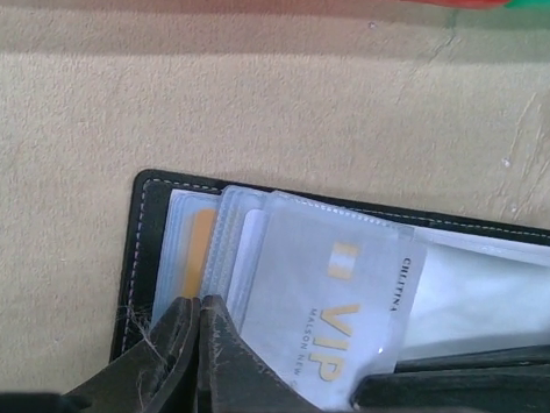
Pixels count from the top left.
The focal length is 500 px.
Which has the lower depth value, the point at (383, 286) or the point at (85, 157)?
the point at (85, 157)

The open card holder near (469, 289) is how far from the camera?
~18.6 cm

Which one's further back, the point at (530, 278) or the point at (230, 136)?
the point at (530, 278)

How far away does the point at (463, 132) sit from the point where this was shot?
~19.6 cm

Give me the range from the camera to the point at (281, 257).
~15.9 cm

i need the depth for the point at (240, 151)
~16.0 cm

How far is the open card holder near (469, 289) located from the point at (383, 286)?
~3.7 cm

